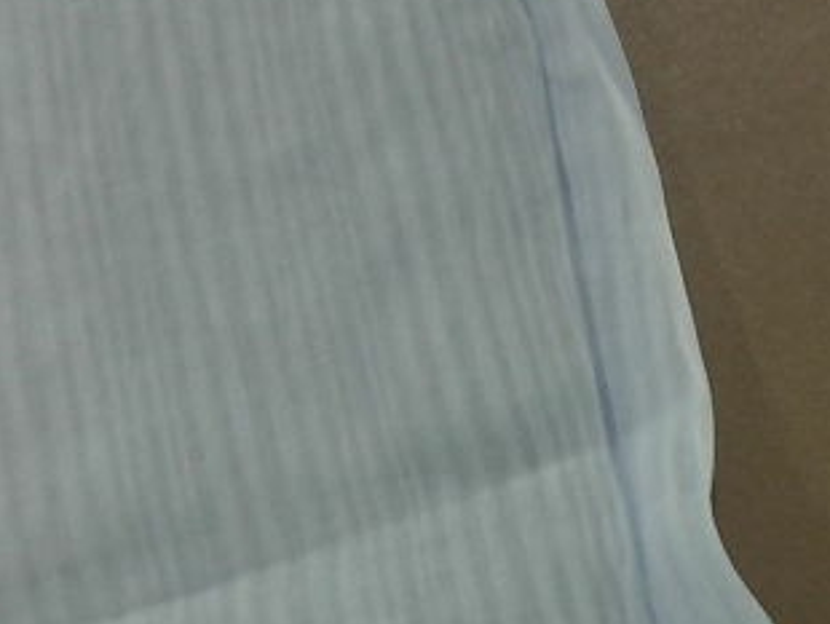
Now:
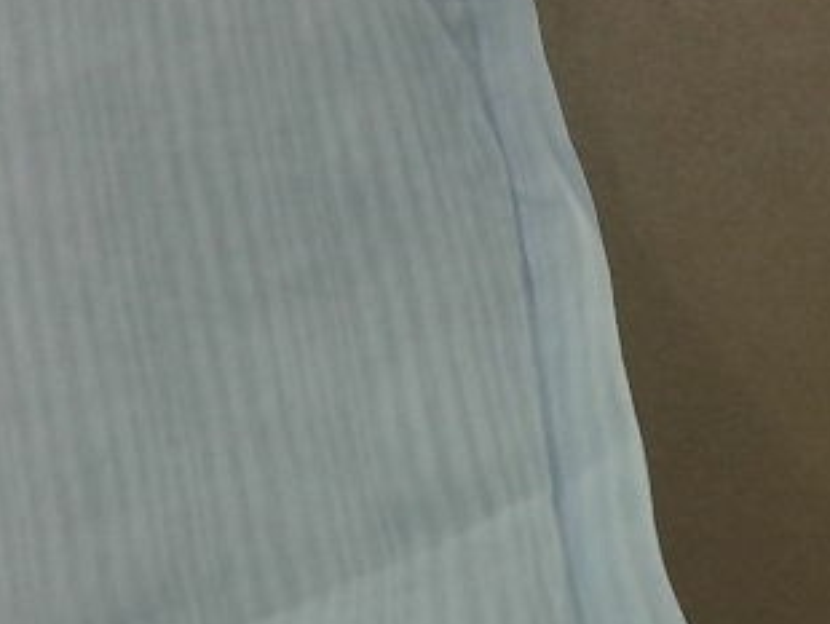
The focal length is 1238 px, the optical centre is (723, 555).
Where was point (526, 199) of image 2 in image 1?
[562, 73]
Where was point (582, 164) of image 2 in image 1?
[628, 35]
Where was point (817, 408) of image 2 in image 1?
out of view
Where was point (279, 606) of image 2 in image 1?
[270, 545]
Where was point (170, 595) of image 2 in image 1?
[136, 532]
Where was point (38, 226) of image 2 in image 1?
out of view
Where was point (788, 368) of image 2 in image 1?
out of view
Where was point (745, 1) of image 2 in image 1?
out of view
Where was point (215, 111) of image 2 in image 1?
out of view
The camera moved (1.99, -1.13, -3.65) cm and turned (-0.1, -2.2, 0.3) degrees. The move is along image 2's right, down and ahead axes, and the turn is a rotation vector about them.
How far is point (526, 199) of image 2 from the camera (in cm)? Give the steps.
Same point in image 1: (562, 73)
Lens distortion: small
Without the rotation = (562, 73) rotated by (0.1, 2.2, -0.3) degrees = (608, 73)
Disparity in y = 73 - 199 = -126 px
Pixels from centre = 73 - 555 = -482 px
Depth = (focal length · move down - pixels from centre · move ahead) / disparity = (1238 · (-1.13) - (-482) · (-3.65)) / (-126) = (-1398.94 - 1759.3) / (-126) = -3158.24 / (-126) = 25.1 cm
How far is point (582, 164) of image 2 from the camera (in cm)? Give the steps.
Same point in image 1: (628, 35)
Lens distortion: small
Without the rotation = (628, 35) rotated by (0.1, 2.2, -0.3) degrees = (673, 34)
Disparity in y = 34 - 164 = -130 px
Pixels from centre = 34 - 555 = -521 px
Depth = (focal length · move down - pixels from centre · move ahead) / disparity = (1238 · (-1.13) - (-521) · (-3.65)) / (-130) = (-1398.94 - 1901.65) / (-130) = -3300.59 / (-130) = 25.4 cm
